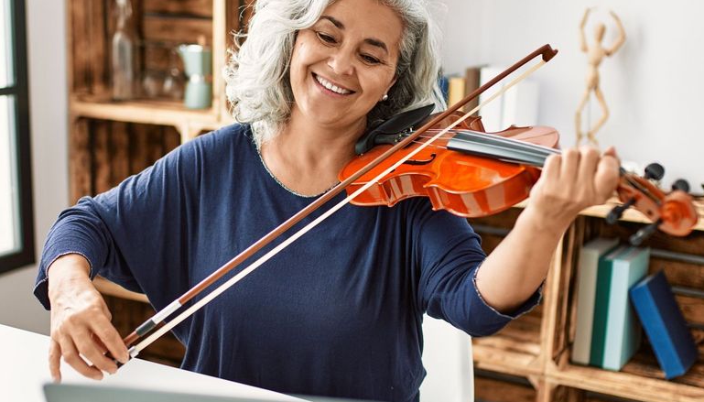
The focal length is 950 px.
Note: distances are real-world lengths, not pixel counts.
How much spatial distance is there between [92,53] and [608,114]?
1.61m

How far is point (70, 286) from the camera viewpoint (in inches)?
52.4

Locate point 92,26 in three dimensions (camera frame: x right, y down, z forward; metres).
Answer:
(-0.82, -0.55, 3.00)

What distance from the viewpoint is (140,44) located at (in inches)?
123

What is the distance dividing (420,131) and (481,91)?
0.17 meters

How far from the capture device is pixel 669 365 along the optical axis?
235cm

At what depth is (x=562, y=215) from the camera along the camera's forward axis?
1.14 metres

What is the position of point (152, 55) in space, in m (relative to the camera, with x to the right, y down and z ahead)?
(-0.65, -0.48, 3.11)

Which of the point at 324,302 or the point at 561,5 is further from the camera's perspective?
the point at 561,5

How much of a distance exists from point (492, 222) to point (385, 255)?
1191 millimetres

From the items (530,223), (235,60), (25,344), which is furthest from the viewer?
(235,60)

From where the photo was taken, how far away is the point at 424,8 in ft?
5.49

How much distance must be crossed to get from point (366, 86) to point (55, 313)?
0.64 meters

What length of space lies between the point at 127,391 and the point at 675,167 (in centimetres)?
190

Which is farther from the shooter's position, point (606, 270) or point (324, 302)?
point (606, 270)

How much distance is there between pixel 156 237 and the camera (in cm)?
170

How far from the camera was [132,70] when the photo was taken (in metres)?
3.03

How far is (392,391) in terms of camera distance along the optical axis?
64.0 inches

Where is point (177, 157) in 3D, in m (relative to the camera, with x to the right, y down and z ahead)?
(-0.32, -0.08, 1.71)

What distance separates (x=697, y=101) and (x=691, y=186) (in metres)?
0.22

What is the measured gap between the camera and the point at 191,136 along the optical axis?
9.08 feet

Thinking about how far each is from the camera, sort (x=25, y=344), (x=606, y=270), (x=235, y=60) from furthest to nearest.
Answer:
(x=606, y=270), (x=235, y=60), (x=25, y=344)

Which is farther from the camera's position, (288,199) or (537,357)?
(537,357)
